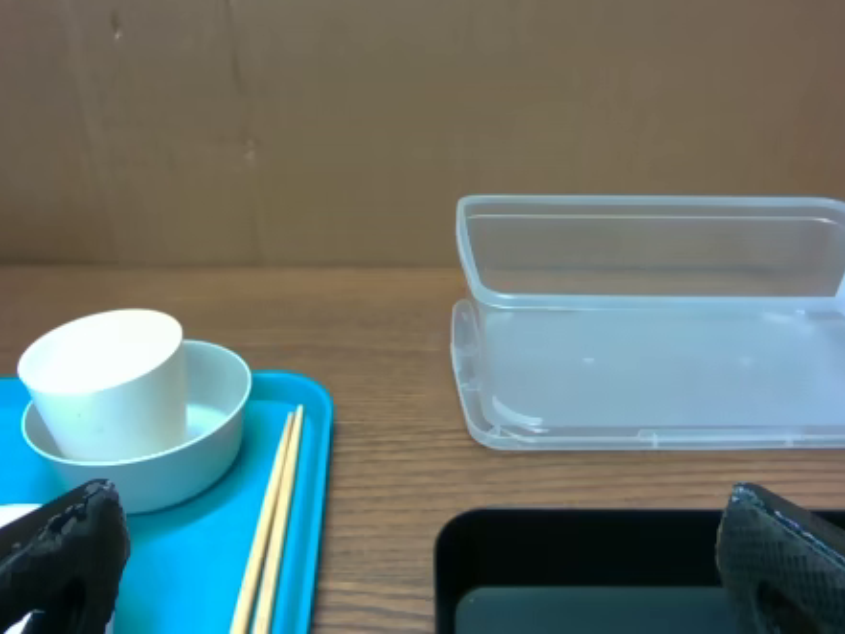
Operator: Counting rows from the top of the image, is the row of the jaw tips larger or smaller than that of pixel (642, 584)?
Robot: The row number is smaller for the jaw tips.
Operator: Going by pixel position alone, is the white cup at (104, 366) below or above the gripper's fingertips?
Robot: In the picture, the white cup at (104, 366) is above the gripper's fingertips.
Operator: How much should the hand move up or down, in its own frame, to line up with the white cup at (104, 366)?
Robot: The gripper's vertical error to the white cup at (104, 366), expressed in its own frame, is 0.096 m down.
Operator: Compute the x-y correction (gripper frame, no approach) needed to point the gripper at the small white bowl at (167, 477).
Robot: You'd move 0.133 m to the left and 0.153 m down.
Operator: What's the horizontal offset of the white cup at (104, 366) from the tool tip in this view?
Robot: Best guess: 0.161 m to the left.
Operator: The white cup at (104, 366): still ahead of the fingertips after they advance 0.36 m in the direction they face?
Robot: no
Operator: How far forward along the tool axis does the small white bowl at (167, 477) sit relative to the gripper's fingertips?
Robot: Close to 0.179 m.
